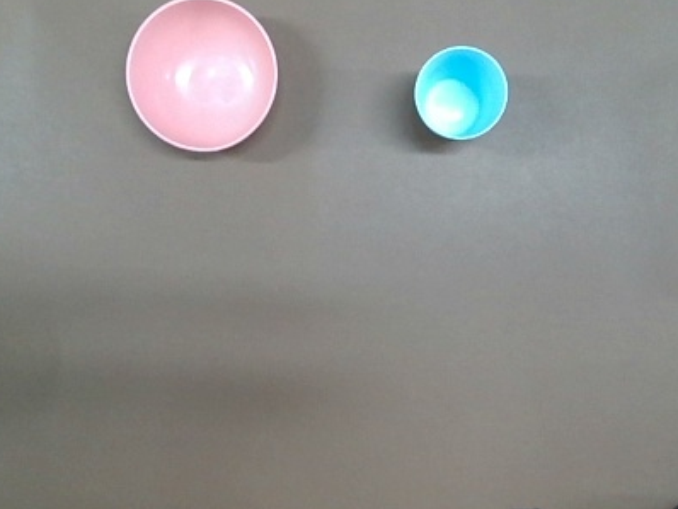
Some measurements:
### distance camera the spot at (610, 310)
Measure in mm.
around 633 mm

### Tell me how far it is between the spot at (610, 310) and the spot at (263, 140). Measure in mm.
around 377 mm

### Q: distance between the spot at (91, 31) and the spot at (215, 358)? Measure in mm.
around 341 mm

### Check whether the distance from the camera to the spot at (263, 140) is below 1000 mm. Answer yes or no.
yes

